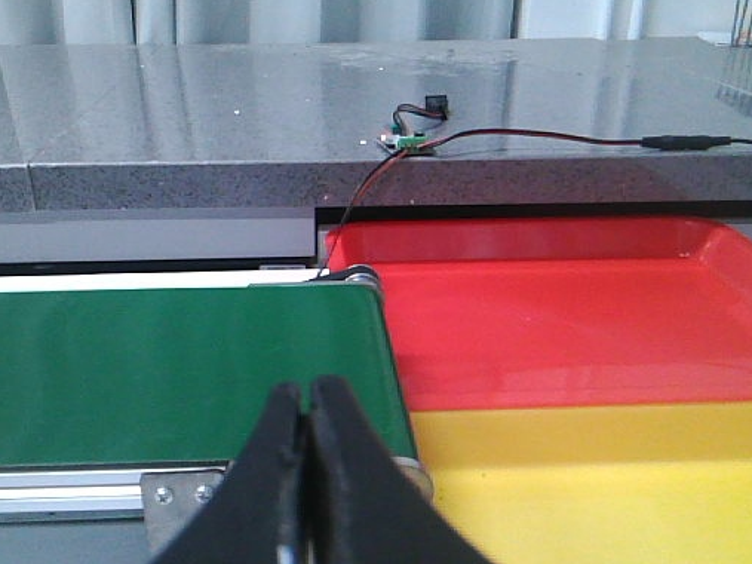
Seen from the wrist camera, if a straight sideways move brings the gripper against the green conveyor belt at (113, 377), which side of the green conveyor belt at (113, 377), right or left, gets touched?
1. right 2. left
1

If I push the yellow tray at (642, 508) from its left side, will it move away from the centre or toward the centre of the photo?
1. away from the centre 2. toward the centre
1

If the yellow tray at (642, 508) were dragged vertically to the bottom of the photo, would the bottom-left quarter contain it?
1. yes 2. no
2

